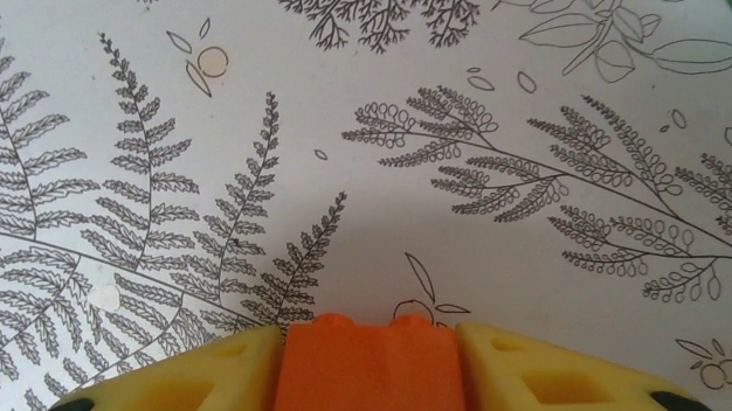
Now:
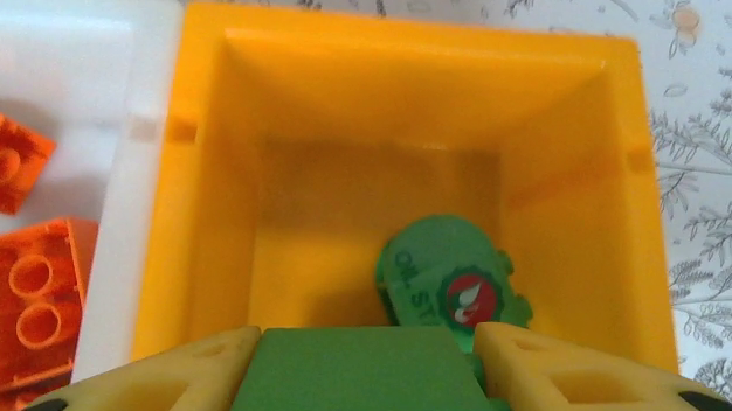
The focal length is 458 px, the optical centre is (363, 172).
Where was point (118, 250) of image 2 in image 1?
out of view
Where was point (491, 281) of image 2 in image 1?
out of view
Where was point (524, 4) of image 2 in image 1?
out of view
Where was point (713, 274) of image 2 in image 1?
out of view
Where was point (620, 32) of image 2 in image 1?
out of view
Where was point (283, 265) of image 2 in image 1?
out of view
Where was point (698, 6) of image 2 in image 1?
out of view
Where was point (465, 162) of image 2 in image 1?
out of view
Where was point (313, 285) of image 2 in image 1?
out of view
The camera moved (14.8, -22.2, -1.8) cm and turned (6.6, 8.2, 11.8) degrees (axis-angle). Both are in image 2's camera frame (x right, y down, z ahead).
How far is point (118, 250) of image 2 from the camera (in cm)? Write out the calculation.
Same point in image 1: out of view, so can't triangulate
Depth by eye ~ 9.8 cm
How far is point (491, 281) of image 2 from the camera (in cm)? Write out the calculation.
Same point in image 1: out of view, so can't triangulate
Depth by eye ~ 14.6 cm
